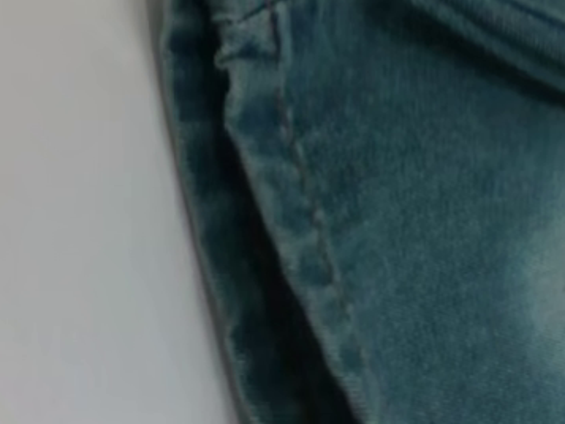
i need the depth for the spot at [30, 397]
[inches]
6.0 in
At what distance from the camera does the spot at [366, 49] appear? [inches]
8.4 in
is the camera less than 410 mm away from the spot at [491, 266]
yes
